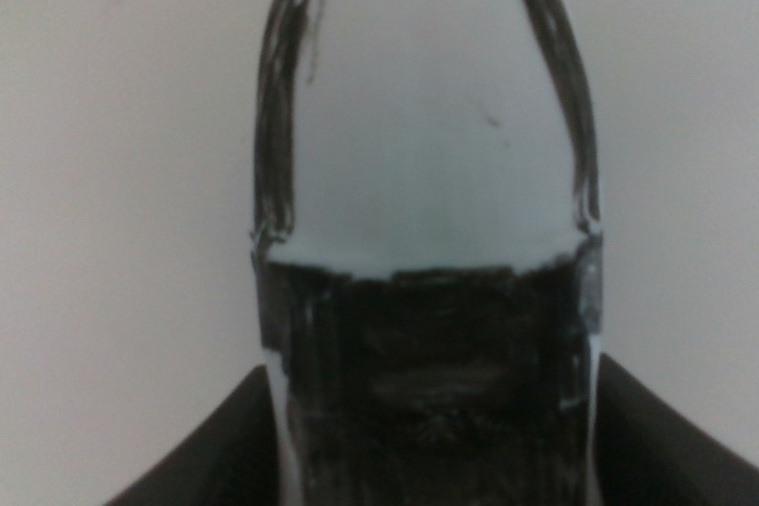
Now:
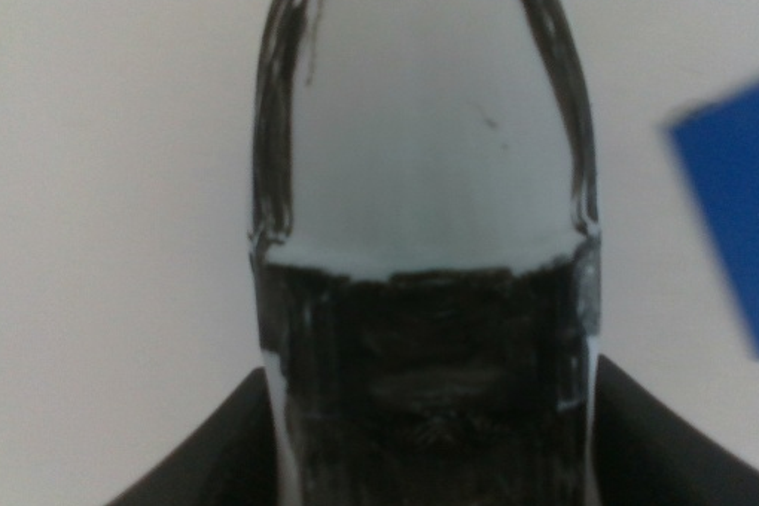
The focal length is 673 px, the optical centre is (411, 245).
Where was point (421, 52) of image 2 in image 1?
moved
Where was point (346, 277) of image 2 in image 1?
moved
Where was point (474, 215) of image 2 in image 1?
moved
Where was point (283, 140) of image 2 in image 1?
on the gripper
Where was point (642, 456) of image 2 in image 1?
on the gripper
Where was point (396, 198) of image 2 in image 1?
moved
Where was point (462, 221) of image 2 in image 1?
moved
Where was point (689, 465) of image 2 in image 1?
on the gripper
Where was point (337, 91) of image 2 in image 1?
moved
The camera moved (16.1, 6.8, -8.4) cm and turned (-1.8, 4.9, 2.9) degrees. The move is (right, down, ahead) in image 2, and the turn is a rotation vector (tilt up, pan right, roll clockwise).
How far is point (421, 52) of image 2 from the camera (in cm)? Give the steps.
Match in image 1: it moved, so can't triangulate
Depth ≈ 8.7 cm
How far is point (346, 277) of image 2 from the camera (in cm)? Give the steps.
Match in image 1: it moved, so can't triangulate
Depth ≈ 8.6 cm
